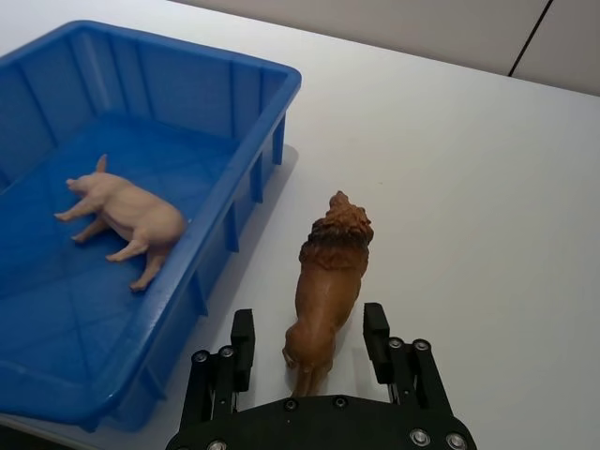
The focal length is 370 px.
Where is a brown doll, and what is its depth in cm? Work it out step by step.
Location: (328, 272)
Opposite edges: (296, 287), (354, 304)
Apparent size = √((354 - 296)² + (304 - 287)²) = 60 px
True size ≈ 2.8 cm
Distance from the camera = focal length · true size / apparent size = 370 · 2.8 / 60 = 17.3 cm
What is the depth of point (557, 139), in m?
0.37
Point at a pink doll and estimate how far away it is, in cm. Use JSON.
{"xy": [132, 216], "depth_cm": 21.0}
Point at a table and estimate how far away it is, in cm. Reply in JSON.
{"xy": [450, 187], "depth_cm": 30.6}
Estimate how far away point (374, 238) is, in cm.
26.1
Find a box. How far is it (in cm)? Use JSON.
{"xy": [188, 48], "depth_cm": 26.6}
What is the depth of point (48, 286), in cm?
20.7
